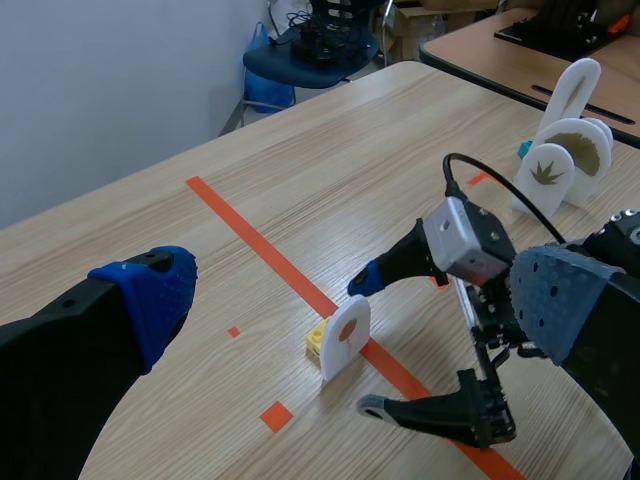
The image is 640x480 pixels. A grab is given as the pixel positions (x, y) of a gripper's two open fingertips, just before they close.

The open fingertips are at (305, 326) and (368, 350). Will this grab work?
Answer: Yes

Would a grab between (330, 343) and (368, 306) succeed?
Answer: No

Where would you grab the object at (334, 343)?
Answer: [[310, 316], [376, 346]]

